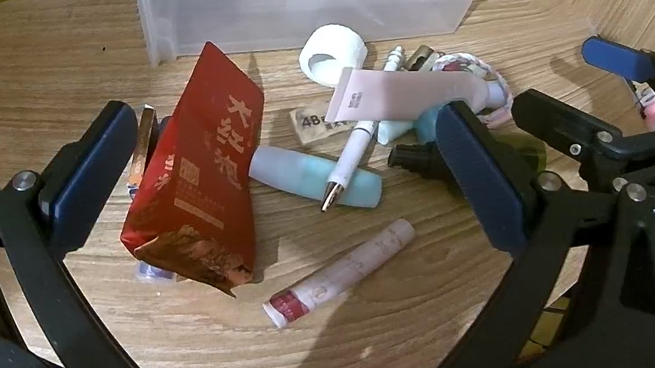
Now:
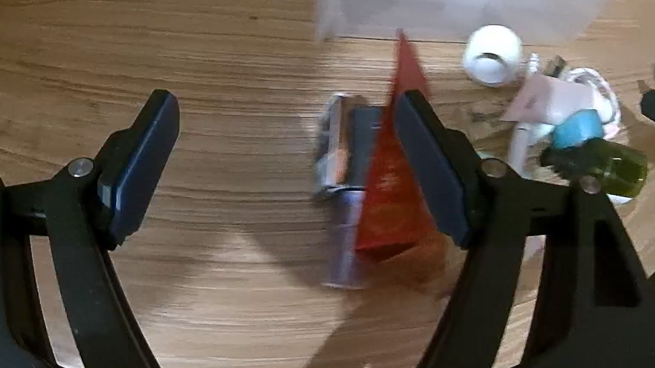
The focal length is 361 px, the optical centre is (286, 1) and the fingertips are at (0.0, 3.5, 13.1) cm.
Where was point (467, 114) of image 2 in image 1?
[297, 119]
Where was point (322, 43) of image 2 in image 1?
[159, 65]
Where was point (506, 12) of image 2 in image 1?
[369, 9]
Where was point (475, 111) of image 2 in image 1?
[306, 114]
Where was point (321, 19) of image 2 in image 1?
[150, 43]
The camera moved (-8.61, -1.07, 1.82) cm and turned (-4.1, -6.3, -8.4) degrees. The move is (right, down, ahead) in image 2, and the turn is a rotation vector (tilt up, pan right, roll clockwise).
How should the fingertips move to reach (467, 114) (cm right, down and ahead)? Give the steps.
Same point in image 1: (297, 119)
Lens distortion: too large to triangulate
Estimated depth: about 18.6 cm
Right of the camera: about 10.7 cm
Down from the camera: about 6.7 cm
From the fingertips = (right, down, depth) - fingertips = (10.7, 6.7, 18.6) - (0.0, 3.5, 13.1) = (10.7, 3.2, 5.5) cm
Would the fingertips close on that exact spot? no
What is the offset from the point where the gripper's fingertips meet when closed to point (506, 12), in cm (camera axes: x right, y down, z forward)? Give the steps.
Same point in image 1: (369, 9)
Lens distortion: too large to triangulate
Estimated depth: about 21.8 cm
Right of the camera: about 15.4 cm
Down from the camera: about 0.8 cm
From the fingertips = (right, down, depth) - fingertips = (15.4, 0.8, 21.8) - (0.0, 3.5, 13.1) = (15.4, -2.7, 8.7) cm
Would the fingertips close on that exact spot? no
